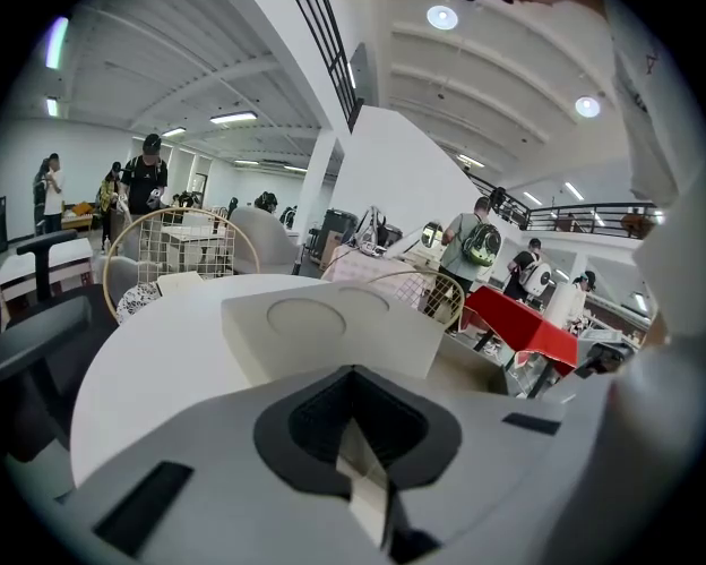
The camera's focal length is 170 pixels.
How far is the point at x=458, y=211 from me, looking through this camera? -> 3158 mm
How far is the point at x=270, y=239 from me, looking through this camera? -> 799 mm
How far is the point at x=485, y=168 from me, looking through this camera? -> 5783 mm
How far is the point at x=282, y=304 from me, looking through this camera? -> 178 mm
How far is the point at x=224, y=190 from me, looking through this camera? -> 4825 mm
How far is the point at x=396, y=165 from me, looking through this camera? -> 3110 mm
